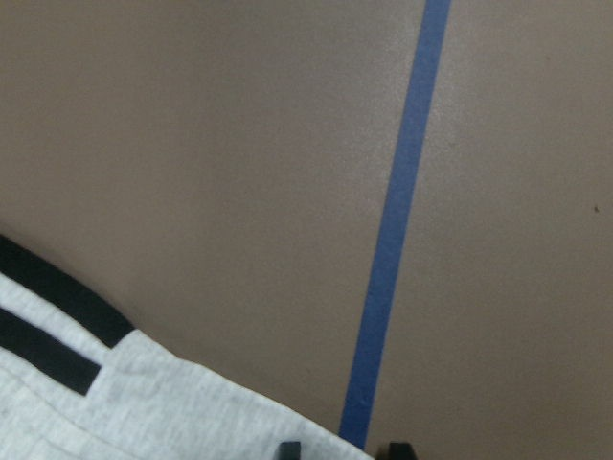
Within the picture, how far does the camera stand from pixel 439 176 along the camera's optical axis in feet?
0.58

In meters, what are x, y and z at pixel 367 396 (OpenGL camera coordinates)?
(0.022, -0.061, -0.160)

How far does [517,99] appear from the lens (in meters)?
0.18

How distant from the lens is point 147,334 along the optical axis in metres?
0.16

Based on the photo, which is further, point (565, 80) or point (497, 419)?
point (565, 80)

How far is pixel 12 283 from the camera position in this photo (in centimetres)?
15.9

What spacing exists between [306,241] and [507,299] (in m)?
0.08

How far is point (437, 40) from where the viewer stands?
186mm

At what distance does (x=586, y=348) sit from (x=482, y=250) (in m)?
0.05

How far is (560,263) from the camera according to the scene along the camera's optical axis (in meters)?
0.17

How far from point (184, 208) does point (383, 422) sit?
108 millimetres

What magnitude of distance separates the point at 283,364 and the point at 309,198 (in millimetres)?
63

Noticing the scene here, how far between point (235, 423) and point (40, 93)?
150 mm

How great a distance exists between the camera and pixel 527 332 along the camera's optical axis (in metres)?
0.17

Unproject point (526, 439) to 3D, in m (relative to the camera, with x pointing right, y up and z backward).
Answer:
(0.078, -0.076, -0.158)

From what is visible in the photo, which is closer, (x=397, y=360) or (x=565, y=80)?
(x=397, y=360)

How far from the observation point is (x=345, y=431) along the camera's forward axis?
0.519 feet

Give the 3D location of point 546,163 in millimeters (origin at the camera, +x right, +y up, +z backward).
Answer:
(96, 26, -177)

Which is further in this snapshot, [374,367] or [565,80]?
[565,80]

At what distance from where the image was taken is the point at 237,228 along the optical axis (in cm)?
17.1

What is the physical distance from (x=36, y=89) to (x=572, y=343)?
23.1 cm
